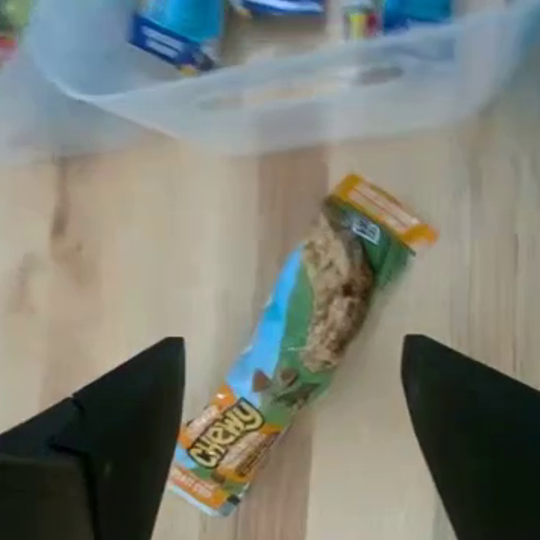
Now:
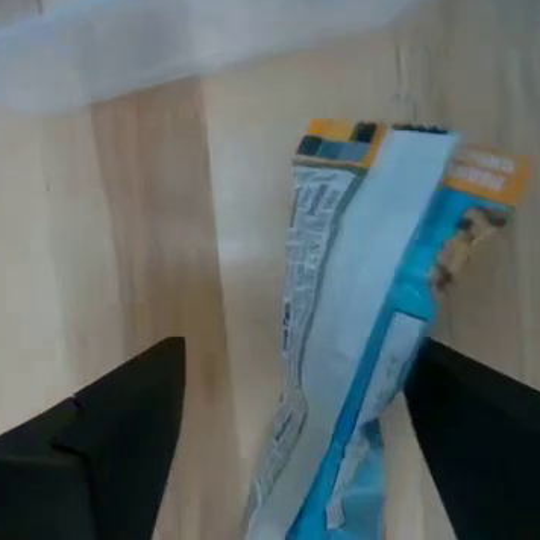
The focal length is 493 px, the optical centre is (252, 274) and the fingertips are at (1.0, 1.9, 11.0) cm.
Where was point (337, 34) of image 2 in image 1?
[415, 131]
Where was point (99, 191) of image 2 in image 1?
[255, 208]
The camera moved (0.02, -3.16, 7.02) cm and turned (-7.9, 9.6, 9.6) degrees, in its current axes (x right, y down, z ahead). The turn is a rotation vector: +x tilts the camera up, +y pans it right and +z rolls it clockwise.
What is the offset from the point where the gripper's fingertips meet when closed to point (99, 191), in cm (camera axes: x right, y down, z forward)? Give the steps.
In image 1: (255, 208)
Lens distortion: small
Without the rotation = (255, 208) rotated by (7.9, -9.6, -9.6) degrees = (153, 143)
Parallax in x = 153 - 99 = 54 px
Pixels from centre = 153 - 252 = -99 px
Depth = (focal length * move right - pixels from centre * move ahead) / parallax = (493 * 0.02 - (-99) * 7.02) / 54 = (9.86 - (-694.98)) / 54 = 704.84 / 54 = 13.1 cm
Right of the camera = (x - centre x) * depth / focal length = (99 - 252) * 13.1 / 493 = -4.1 cm
Down from the camera = (y - centre y) * depth / focal length = (191 - 274) * 13.1 / 493 = -2.2 cm
Offset = (right, down, depth) - fingertips = (-4.1, -2.2, 13.1) - (1.0, 1.9, 11.0) = (-5.1, -4.1, 2.1) cm
Between the fingers? no
